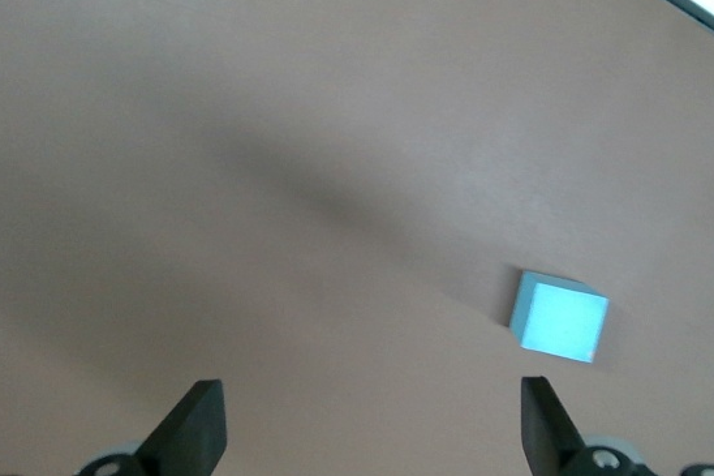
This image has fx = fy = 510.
distance left right from fingers to the loose light blue block located at column 559, row 320, in cm? Round it.
14 to the right
How much farther forward along the approach axis is the loose light blue block located at column 559, row 320 than the fingertips, in cm? Round it. Just the number.
26
